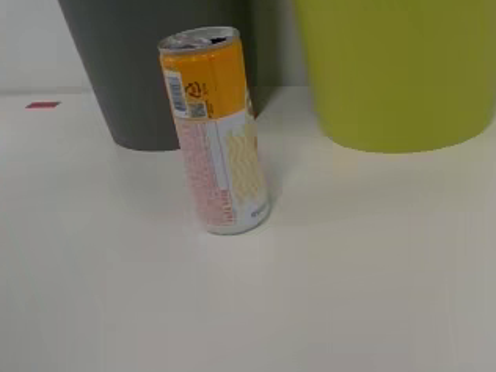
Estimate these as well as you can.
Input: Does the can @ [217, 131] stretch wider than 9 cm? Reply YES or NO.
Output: NO
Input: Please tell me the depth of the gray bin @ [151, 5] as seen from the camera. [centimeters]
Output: 50.0 cm
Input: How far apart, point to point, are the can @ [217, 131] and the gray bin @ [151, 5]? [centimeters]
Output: 17.2 cm
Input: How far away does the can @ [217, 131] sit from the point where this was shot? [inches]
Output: 15.4 in
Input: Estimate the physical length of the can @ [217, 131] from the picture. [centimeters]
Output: 14.1 cm
